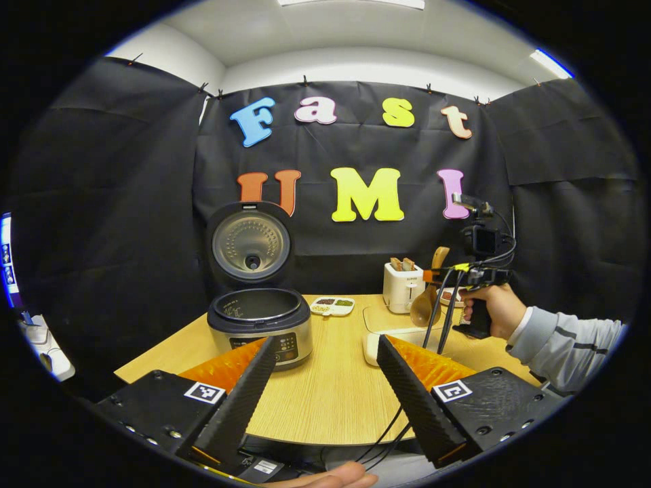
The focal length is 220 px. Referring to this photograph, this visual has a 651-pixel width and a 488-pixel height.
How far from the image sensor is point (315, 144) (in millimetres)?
995

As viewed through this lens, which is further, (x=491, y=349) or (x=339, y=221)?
(x=339, y=221)

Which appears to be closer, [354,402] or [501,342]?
[354,402]

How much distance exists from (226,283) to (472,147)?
1.416m

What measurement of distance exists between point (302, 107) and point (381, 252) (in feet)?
3.254

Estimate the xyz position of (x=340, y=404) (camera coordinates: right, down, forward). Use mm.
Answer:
(22, 320, 278)

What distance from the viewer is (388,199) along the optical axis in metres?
0.997

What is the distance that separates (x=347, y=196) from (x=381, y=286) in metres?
0.520

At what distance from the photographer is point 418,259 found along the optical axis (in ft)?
3.244

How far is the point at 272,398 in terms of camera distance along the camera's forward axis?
29.1 cm

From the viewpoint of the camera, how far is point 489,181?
0.933 metres

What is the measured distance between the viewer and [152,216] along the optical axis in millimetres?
730

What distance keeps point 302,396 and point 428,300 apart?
329 mm

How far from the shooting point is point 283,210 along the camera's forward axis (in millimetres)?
504

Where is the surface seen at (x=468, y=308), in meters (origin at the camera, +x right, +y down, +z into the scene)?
(0.242, 0.124, 0.294)

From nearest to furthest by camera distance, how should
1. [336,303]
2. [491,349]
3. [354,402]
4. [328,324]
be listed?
[354,402] → [491,349] → [328,324] → [336,303]

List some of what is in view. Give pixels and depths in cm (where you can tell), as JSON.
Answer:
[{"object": "white toaster", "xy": [403, 287], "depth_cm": 67.7}, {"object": "wooden spoon", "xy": [424, 305], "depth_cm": 39.9}, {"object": "rice cooker", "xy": [259, 322], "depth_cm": 36.1}, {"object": "white container", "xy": [374, 344]}]

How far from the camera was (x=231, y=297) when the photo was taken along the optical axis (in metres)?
0.484
